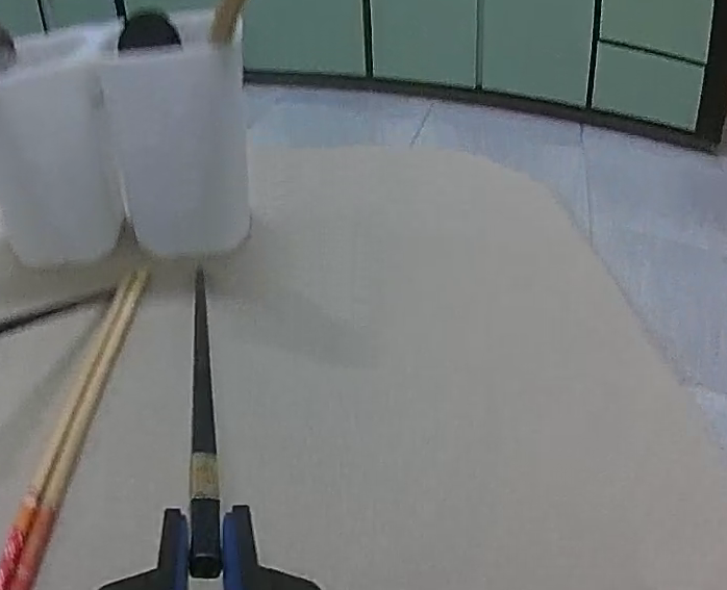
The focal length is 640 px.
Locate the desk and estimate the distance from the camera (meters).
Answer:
(410,383), 0.270 meters

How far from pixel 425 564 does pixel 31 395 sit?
0.18m

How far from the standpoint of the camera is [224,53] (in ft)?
0.91

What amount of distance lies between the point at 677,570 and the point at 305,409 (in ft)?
0.53

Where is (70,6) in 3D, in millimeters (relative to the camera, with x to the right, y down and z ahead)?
(-919, -1006, 1838)

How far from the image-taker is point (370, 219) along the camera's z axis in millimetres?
379

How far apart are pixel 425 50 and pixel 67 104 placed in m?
1.87

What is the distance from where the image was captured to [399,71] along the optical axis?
2.04 meters

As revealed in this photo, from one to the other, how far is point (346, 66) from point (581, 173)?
883 millimetres

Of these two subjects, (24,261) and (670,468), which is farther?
(24,261)

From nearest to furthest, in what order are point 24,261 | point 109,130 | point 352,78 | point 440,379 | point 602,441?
point 602,441 < point 440,379 < point 109,130 < point 24,261 < point 352,78

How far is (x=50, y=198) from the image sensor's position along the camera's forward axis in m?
0.31

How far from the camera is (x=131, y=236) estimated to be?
0.36m

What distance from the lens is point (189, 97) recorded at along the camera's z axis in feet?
0.92

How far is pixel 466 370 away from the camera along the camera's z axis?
0.28 meters

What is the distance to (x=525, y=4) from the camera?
178.4 centimetres

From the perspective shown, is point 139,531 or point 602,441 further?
point 602,441

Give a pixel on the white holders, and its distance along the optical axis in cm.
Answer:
(121, 154), 30.3 cm

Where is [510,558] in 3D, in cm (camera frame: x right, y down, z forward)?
(5.4, 8.7, 20.3)
